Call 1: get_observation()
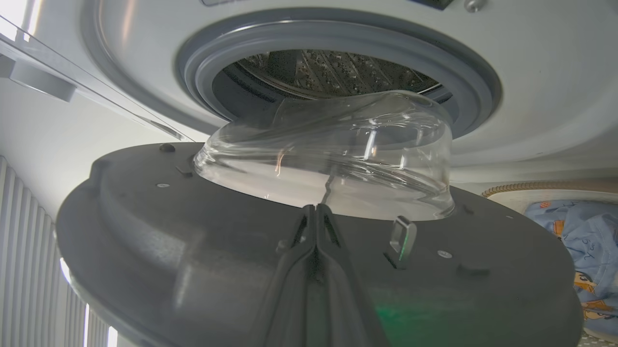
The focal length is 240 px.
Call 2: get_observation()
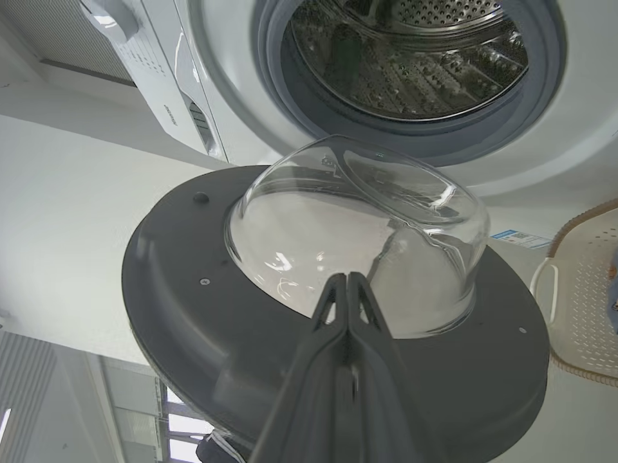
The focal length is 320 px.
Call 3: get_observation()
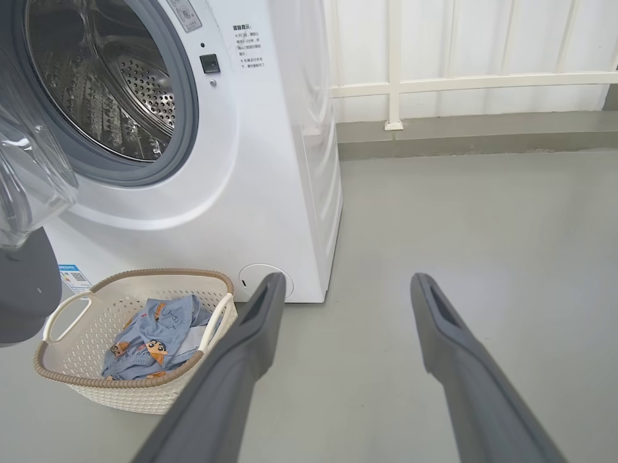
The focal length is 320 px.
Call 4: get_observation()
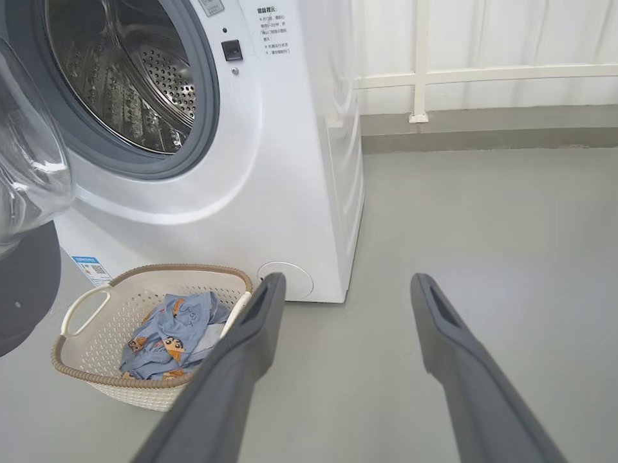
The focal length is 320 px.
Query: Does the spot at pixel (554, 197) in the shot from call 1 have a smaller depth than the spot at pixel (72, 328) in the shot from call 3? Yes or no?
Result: yes
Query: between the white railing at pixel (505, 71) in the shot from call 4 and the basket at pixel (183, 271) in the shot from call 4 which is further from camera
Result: the white railing
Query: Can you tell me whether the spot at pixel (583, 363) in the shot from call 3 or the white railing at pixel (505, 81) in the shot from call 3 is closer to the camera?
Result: the spot at pixel (583, 363) in the shot from call 3
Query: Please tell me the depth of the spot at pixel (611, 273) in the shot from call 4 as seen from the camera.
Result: about 21.9 in
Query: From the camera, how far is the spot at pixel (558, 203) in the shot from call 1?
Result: about 14.6 in
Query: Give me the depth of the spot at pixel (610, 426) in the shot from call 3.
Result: about 15.0 in
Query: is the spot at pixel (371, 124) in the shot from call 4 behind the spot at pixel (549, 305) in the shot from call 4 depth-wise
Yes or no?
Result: yes
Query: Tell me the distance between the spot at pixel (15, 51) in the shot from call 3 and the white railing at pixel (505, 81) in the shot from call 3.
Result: about 49.2 in
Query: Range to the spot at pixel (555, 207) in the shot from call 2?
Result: about 18.4 in
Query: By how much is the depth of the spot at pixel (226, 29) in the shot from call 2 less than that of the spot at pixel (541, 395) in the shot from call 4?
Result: 4.0 in
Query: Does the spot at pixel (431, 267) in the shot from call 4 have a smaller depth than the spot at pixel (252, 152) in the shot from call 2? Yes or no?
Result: no
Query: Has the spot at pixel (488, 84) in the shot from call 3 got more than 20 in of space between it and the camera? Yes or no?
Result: yes
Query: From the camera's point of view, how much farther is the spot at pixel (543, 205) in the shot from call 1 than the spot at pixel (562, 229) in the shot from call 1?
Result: about 2.1 in
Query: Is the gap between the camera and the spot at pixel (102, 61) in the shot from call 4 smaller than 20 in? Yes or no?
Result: no
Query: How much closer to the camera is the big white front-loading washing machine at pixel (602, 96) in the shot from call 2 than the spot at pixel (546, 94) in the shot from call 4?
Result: 32.9 in
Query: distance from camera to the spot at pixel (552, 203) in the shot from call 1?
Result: about 15.1 in
